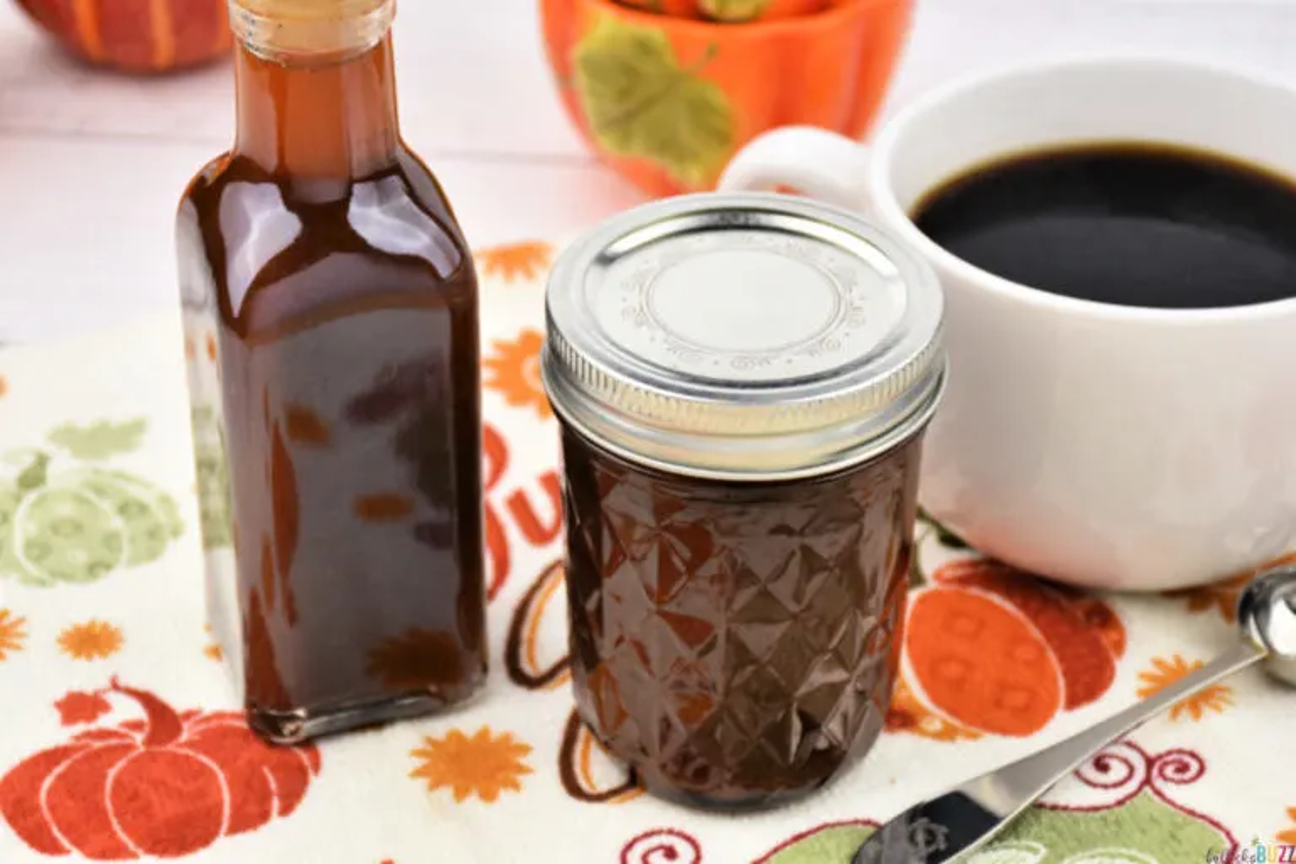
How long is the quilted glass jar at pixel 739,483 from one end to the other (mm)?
109 mm

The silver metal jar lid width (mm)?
69 mm

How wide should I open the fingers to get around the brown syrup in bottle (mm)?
51 mm

